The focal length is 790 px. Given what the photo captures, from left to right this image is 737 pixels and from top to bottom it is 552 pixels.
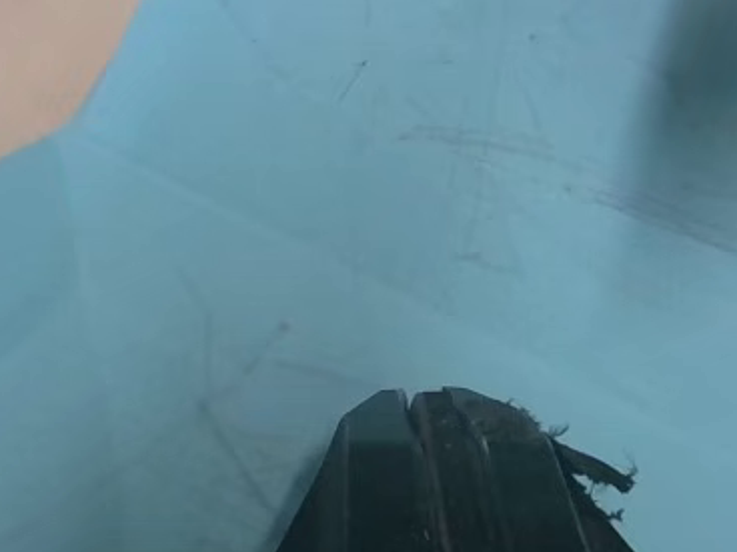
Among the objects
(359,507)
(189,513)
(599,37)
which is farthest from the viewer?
(599,37)

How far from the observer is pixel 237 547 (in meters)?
0.088

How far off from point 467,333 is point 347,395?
0.019m

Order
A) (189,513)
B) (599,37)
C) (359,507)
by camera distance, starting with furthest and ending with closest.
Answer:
(599,37) > (189,513) > (359,507)

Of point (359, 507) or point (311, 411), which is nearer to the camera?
point (359, 507)

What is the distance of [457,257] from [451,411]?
3.6 centimetres

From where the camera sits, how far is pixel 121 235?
10.7cm

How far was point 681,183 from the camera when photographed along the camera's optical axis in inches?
4.55

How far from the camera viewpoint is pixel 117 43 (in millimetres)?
123

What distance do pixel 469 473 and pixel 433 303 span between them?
41 millimetres

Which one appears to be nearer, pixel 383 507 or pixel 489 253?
pixel 383 507

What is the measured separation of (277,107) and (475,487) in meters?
0.070

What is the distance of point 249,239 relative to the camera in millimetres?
109

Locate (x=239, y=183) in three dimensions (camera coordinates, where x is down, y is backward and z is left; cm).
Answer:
(-1.3, -11.3, 1.8)

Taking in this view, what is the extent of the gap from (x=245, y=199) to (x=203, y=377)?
2.7 centimetres

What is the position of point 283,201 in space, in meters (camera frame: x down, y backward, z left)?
(-0.010, -0.112, 0.012)

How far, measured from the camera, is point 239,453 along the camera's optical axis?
94 millimetres

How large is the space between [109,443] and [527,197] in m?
0.066

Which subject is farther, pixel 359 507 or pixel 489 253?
pixel 489 253

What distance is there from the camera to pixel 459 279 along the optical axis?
0.357ft

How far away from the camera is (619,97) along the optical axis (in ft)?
0.397

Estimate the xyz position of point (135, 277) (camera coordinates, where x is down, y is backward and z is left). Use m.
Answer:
(0.000, -0.104, 0.031)

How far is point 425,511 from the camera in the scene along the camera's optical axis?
6.4 centimetres
